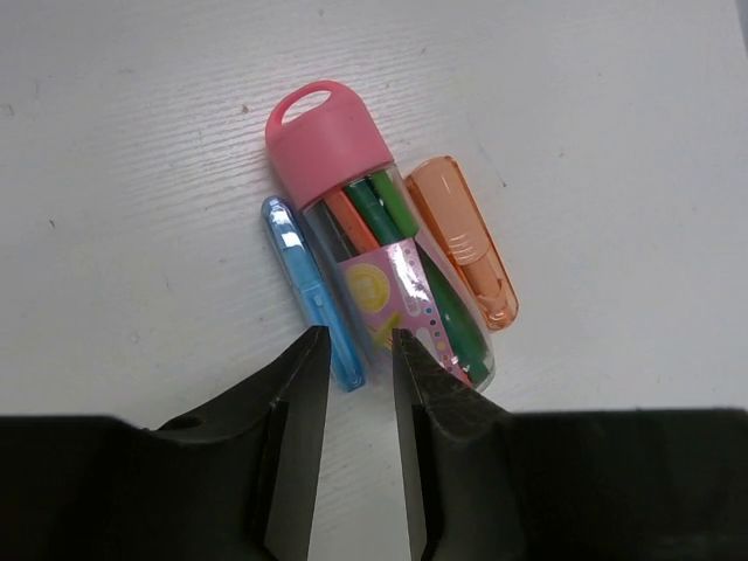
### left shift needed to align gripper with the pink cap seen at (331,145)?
yes

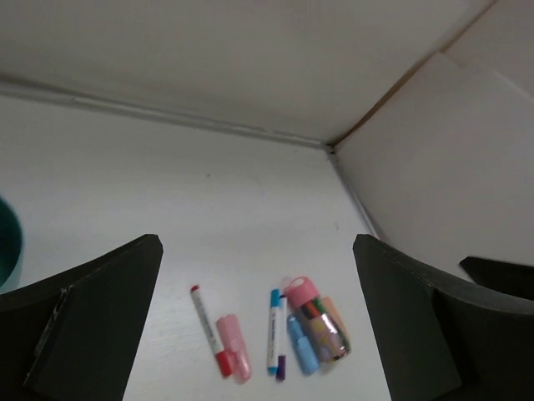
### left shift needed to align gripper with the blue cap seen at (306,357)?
no

